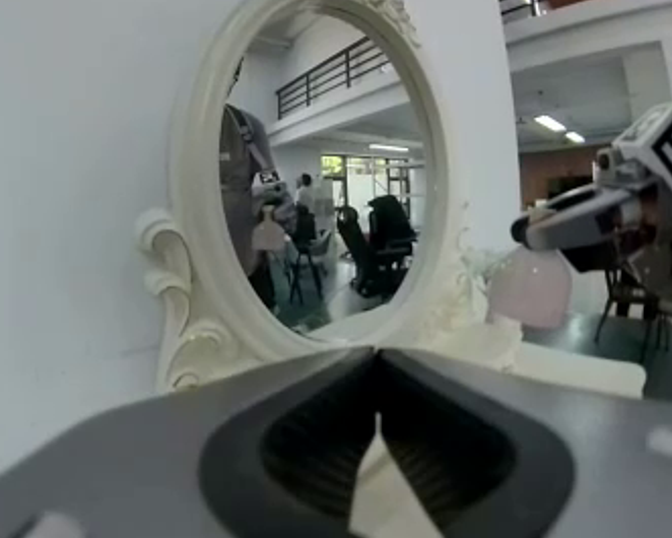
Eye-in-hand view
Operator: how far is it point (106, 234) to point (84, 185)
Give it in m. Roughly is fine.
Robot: 0.06 m
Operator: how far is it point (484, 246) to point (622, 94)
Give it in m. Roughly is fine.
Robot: 4.60 m
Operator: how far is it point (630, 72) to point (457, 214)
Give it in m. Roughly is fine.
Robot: 3.73 m
